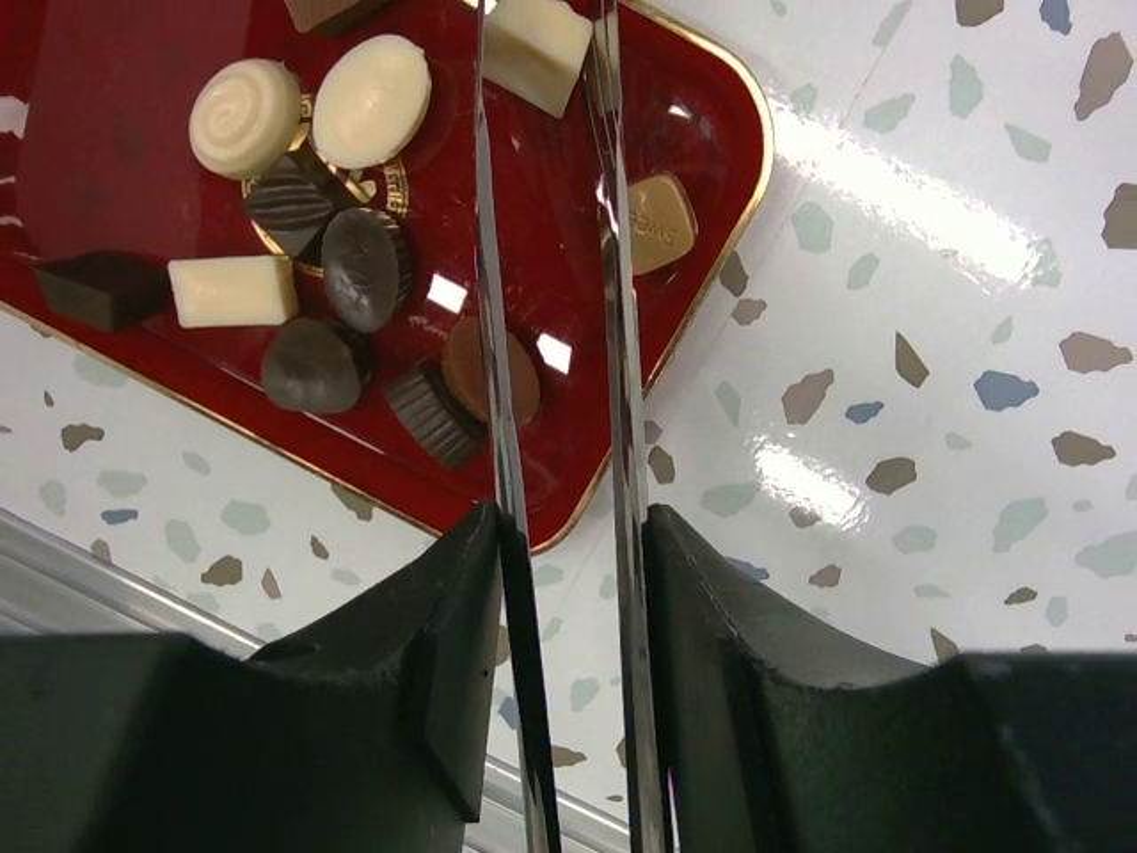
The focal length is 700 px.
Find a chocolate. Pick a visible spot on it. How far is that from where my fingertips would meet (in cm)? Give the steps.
Where the fingertips would meet: pixel (576, 521), depth ≈ 14.9 cm
Chocolate: pixel (365, 267), depth ≈ 20.7 cm
Ahead = object depth − fingertip depth = 20.7 − 14.9 = 5.8 cm
Right of the fingertips ≈ -6.3 cm
Down from the fingertips ≈ -6.8 cm
Total distance = √(ahead² + right² + down²) = √(5.8² + (-6.3)² + (-6.8)²) = 10.9 cm
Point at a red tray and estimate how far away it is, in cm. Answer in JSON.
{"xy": [125, 107], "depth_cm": 22.0}
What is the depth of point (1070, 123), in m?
0.19
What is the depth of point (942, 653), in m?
0.25
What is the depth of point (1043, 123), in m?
0.19
